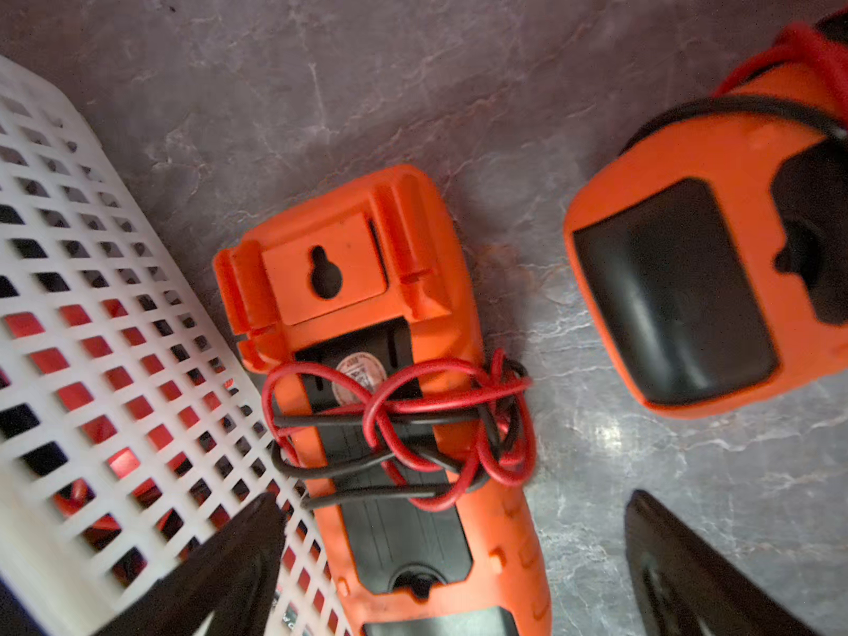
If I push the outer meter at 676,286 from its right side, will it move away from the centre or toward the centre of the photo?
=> toward the centre
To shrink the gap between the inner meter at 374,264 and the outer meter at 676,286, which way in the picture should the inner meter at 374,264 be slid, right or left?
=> right
